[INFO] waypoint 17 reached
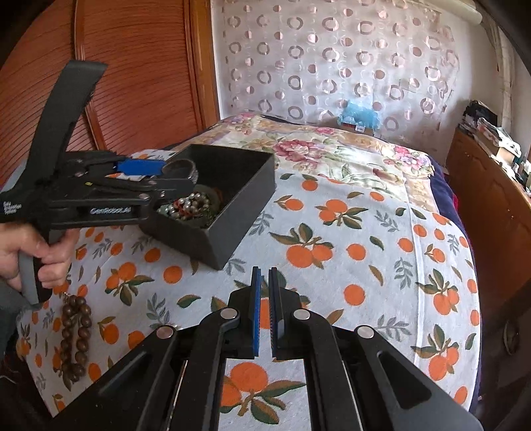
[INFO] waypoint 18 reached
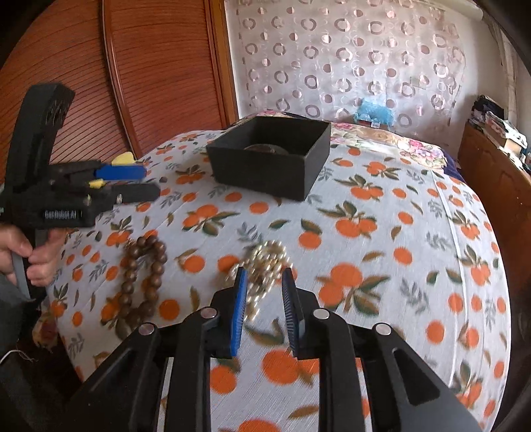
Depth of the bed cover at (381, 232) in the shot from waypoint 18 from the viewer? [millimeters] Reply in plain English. The camera is 182 millimeters from the bed cover at (381, 232) in the shot from waypoint 18.
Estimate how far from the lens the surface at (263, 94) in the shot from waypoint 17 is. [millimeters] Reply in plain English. Looks like 1784 millimeters.
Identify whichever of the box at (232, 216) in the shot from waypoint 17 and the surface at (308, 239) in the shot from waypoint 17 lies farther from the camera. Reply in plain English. My answer is the surface at (308, 239) in the shot from waypoint 17.
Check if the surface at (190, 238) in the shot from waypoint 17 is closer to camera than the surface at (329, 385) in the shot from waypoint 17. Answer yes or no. No
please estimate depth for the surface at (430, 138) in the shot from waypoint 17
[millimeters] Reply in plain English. About 1290 millimeters from the camera.
